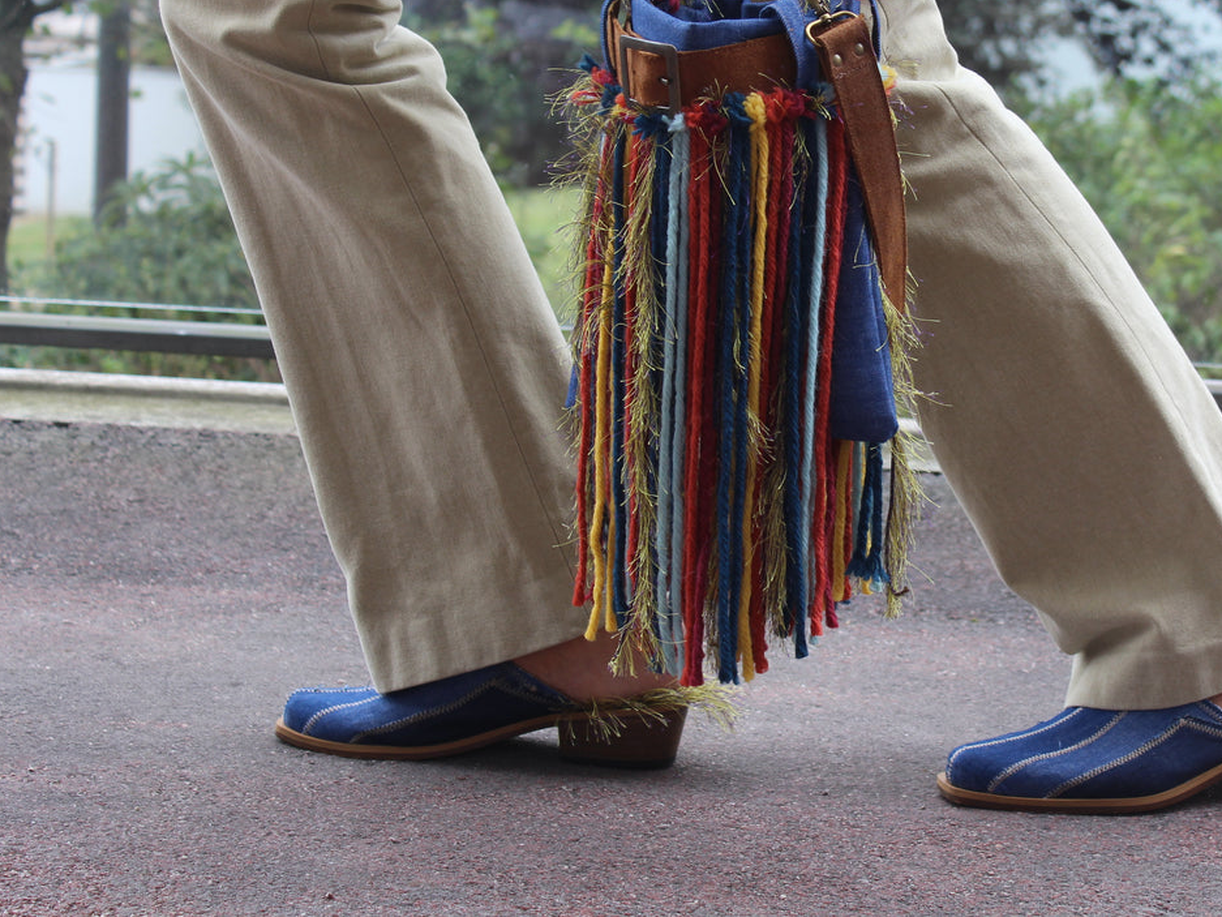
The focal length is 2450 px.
* **real length of the wool fringe at pixel (723, 389):** 0.3 m
* **the wool fringe at pixel (723, 389) measured width:** 0.2 m
* **physical length of the shoe sole at pixel (573, 738):** 0.3 m
* **line length the shoe sole at pixel (573, 738) to the wool fringe at pixel (723, 389):** 0.3 m
* **the wool fringe at pixel (723, 389) camera depth:** 1.4 m
